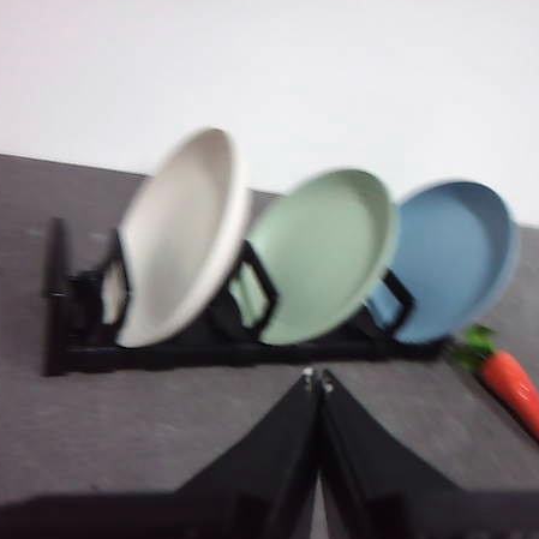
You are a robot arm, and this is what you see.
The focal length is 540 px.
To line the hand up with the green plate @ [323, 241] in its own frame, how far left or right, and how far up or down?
It's 6 mm right and 89 mm down in the gripper's frame.
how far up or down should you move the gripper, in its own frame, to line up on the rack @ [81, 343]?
In gripper coordinates, the vertical correction needed to align with the rack @ [81, 343] is 130 mm down.
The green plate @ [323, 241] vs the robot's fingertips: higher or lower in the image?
In the image, the green plate @ [323, 241] appears higher than the robot's fingertips.
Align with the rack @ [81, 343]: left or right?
Looks like left.
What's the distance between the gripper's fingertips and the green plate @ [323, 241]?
432 mm, roughly.
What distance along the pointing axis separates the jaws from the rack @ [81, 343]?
About 275 mm.
